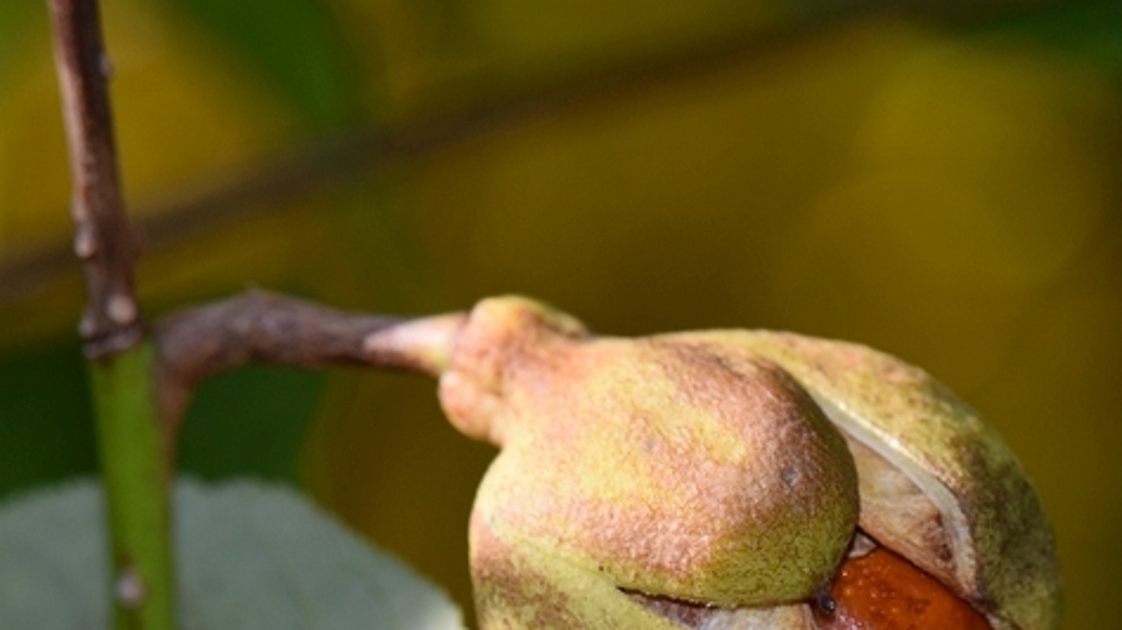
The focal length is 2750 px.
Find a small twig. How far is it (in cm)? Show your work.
Location: (287, 342)
Endpoints: (155, 349), (460, 328)
Span in the image = √((460 − 155)² + (349 − 328)²) = 306 px
True span ≈ 1.9 cm
Distance from the camera = focal length × true span ÷ span in the image = 2750 × 1.9 ÷ 306 = 17.1 cm
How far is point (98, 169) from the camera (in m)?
0.169
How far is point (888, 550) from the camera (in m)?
0.166
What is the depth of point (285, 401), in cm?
24.7
